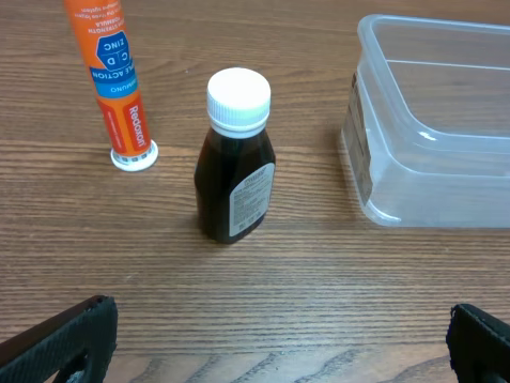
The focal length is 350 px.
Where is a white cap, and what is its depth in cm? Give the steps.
Location: (238, 90)
Edges: (238, 67), (238, 138)
Size in the image = 138 - 67 = 71 px
Physical size ≈ 3.4 cm
Distance = focal length * physical size / size in the image = 350 * 3.4 / 71 = 16.8 cm
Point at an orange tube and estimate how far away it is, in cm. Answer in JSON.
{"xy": [120, 107], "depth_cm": 21.8}
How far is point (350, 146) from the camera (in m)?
0.292
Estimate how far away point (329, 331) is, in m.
0.206
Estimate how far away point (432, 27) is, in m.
0.253
